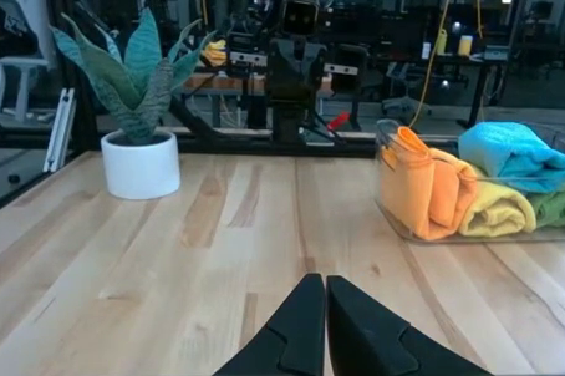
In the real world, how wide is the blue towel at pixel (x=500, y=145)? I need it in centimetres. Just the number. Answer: 6.8
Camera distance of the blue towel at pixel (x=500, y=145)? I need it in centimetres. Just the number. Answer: 45.8
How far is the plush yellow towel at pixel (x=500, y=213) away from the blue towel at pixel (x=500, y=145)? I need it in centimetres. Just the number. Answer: 7.8
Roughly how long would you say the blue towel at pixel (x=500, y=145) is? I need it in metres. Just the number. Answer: 0.120
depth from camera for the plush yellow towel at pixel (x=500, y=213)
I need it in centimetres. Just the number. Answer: 46.5
